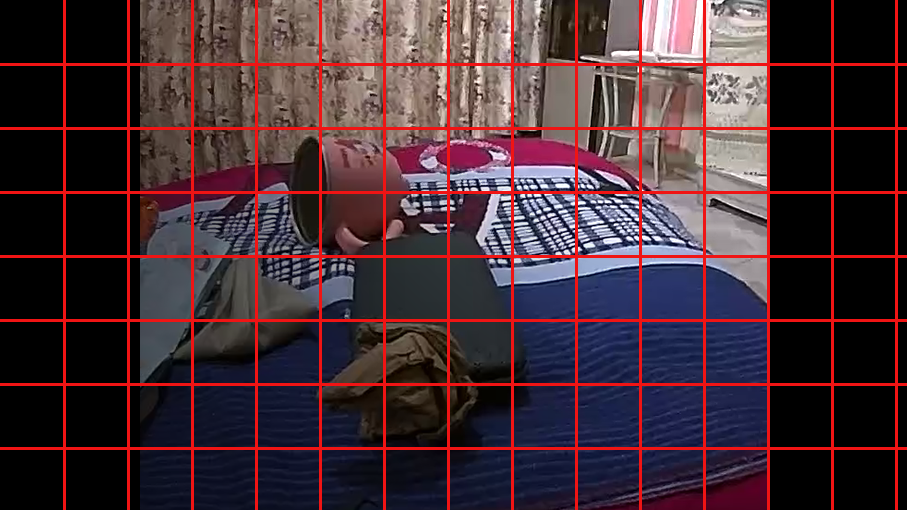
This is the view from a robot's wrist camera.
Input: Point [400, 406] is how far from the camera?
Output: 0.200 meters
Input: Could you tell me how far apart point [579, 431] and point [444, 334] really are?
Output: 0.066 meters
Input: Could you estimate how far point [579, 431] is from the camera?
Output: 0.217 meters
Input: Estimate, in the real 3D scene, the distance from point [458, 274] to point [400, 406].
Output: 0.130 meters
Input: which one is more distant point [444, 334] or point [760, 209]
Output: point [760, 209]
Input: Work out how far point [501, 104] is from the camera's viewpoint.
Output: 3.017 meters
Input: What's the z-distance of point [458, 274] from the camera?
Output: 0.322 meters
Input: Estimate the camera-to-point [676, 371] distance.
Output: 0.248 meters
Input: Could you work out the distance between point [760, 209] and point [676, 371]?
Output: 1.943 meters
